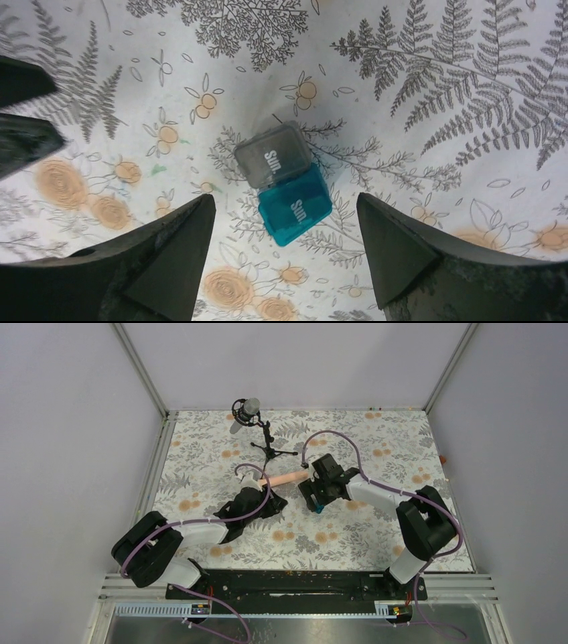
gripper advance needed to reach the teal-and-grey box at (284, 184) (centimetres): 1.3
